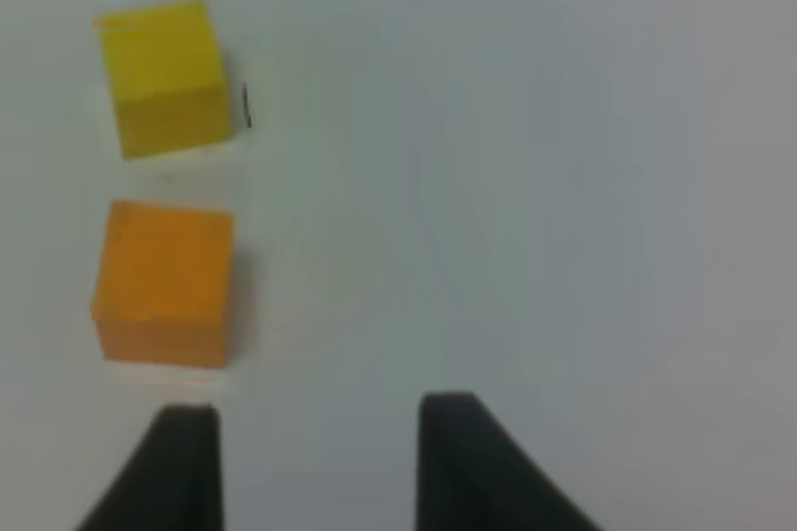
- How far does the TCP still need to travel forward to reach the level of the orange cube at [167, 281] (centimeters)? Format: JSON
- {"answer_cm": 21.2}
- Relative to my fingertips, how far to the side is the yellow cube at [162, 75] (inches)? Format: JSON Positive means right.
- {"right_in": -1.3}
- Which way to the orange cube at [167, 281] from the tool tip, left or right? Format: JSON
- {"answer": "left"}
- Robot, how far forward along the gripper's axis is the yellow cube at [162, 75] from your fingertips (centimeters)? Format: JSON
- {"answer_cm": 27.7}
